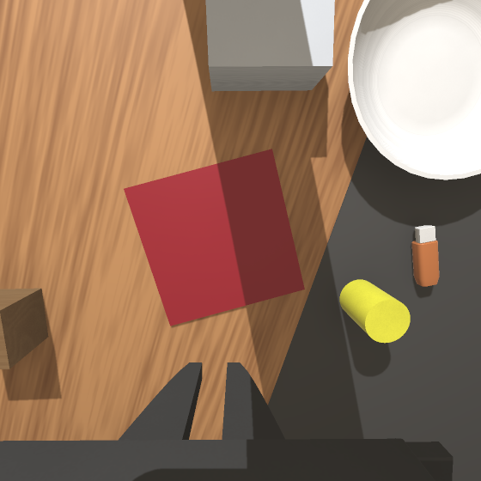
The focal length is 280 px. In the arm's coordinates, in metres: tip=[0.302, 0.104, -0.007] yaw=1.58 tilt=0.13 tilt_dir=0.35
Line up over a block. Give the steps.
Block: at (269, 44)
Spot straight below the gripper: (218, 299)
Error right in the image ≈ 0.028 m
Error up in the image ≈ 0.162 m
Image right, in the arm's axes = (cos(yaw), sin(yaw)) = (cos(1.58), sin(1.58)) = (-0.009, 1.000)
Image up, in the arm's axes = (-sin(yaw), cos(yaw)) = (-1.000, -0.009)
Move = error right · image right + error up · image up = 0.028 · (-0.009, 1.000) + 0.162 · (-1.000, -0.009) = (-0.162, 0.027) m
Target = tip + move = (0.302, 0.104) + (-0.162, 0.027) = (0.140, 0.131) m
Distance to move = √((-0.162)² + 0.027²) = 0.164 m
Lined up already (within 0.02 m)? 0.164 ≥ 0.02, so no
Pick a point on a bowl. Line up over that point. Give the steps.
Bowl: at (420, 83)
Spot straight below the gripper: (218, 299)
Error right in the image ≈ 0.139 m
Error up in the image ≈ 0.157 m
Image right, in the arm's axes = (cos(yaw), sin(yaw)) = (cos(1.58), sin(1.58)) = (-0.009, 1.000)
Image up, in the arm's axes = (-sin(yaw), cos(yaw)) = (-1.000, -0.009)
Move = error right · image right + error up · image up = 0.139 · (-0.009, 1.000) + 0.157 · (-1.000, -0.009) = (-0.158, 0.138) m
Target = tip + move = (0.302, 0.104) + (-0.158, 0.138) = (0.144, 0.242) m
Distance to move = √((-0.158)² + 0.138²) = 0.210 m
Lined up already (within 0.02 m)? 0.210 ≥ 0.02, so no
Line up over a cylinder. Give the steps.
Cylinder: at (374, 311)
Spot straight below the gripper: (218, 299)
Error right in the image ≈ 0.102 m
Error up in the image ≈ 0.006 m (measured parallel to the ground, though from here the point appears below the landing spot)
Image right, in the arm's axes = (cos(yaw), sin(yaw)) = (cos(1.58), sin(1.58)) = (-0.009, 1.000)
Image up, in the arm's axes = (-sin(yaw), cos(yaw)) = (-1.000, -0.009)
Move = error right · image right + error up · image up = 0.102 · (-0.009, 1.000) + 0.006 · (-1.000, -0.009) = (-0.007, 0.102) m
Target = tip + move = (0.302, 0.104) + (-0.007, 0.102) = (0.295, 0.206) m
Distance to move = √((-0.007)² + 0.102²) = 0.102 m
Lined up already (within 0.02 m)? 0.102 ≥ 0.02, so no
